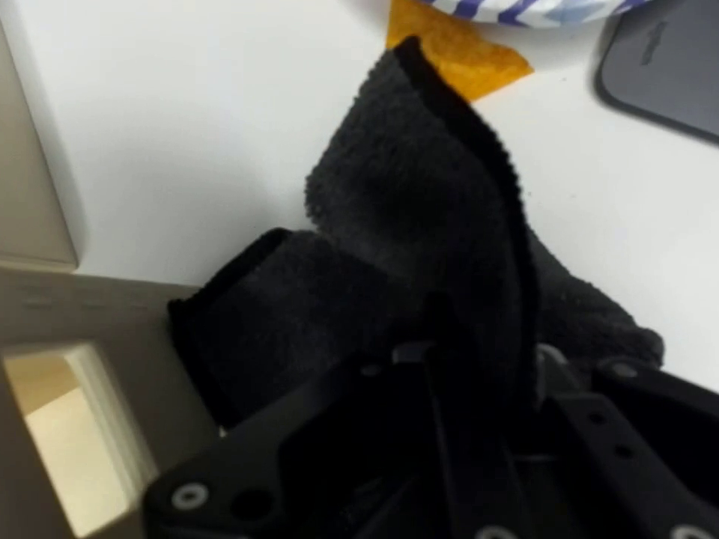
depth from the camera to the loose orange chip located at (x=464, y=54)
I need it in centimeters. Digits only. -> 20.4
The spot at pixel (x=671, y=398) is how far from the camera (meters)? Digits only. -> 0.111
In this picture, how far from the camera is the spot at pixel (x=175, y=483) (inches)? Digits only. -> 3.4
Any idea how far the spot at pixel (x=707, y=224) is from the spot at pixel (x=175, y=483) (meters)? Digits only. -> 0.190
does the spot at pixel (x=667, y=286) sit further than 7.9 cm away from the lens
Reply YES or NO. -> YES
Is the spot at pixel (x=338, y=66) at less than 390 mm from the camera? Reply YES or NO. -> YES
